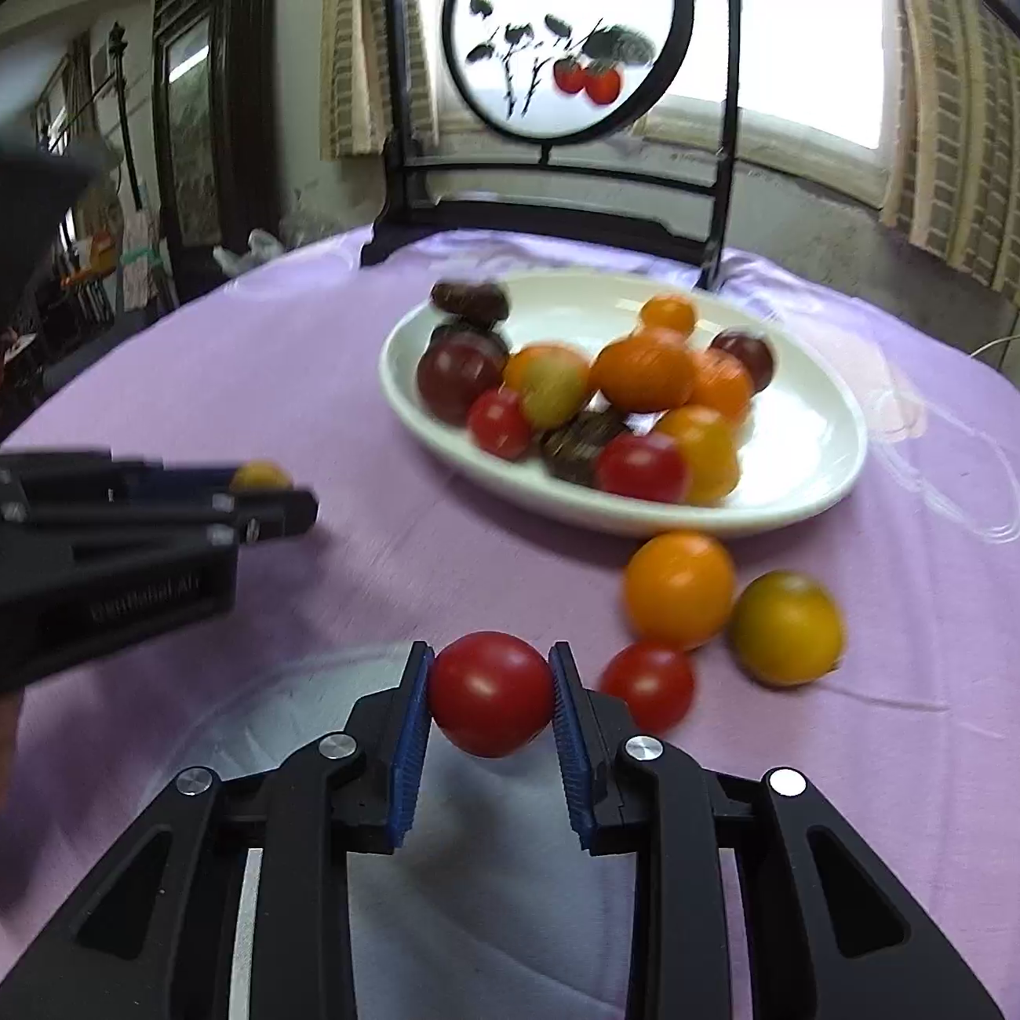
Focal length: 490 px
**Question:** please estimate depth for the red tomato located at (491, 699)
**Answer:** 10cm

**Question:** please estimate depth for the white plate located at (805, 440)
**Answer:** 21cm

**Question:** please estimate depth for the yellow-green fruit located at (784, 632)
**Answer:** 13cm

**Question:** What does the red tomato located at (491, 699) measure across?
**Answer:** 3cm

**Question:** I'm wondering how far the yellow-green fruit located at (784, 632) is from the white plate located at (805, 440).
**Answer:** 14cm

